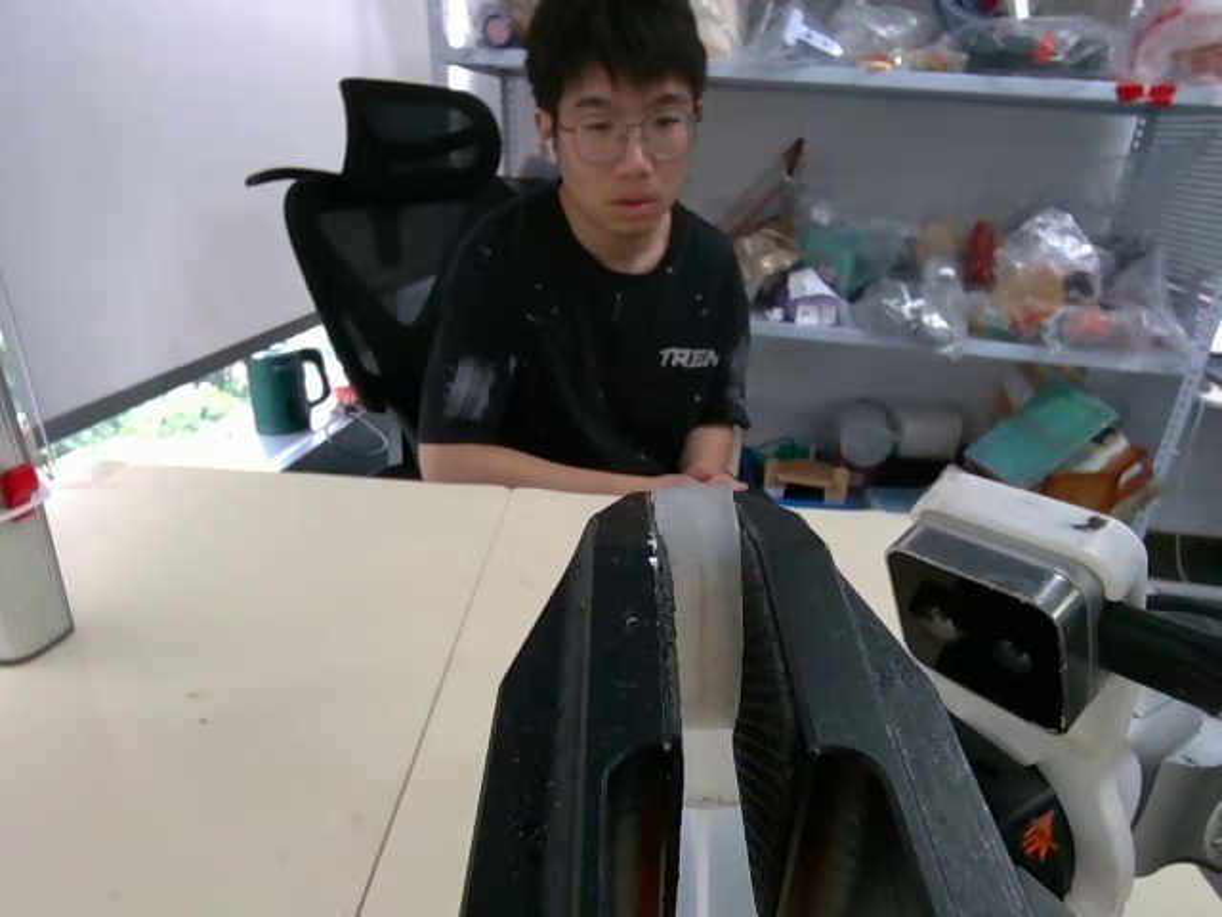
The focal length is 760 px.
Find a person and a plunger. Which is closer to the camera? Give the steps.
Person: pixel (602, 327), depth ~ 90.2 cm
Plunger: pixel (699, 633), depth ~ 8.4 cm
Comparison: 8.4 < 90.2
Closer: plunger
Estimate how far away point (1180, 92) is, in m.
1.182
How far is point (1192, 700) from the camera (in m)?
0.140
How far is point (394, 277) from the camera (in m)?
1.072
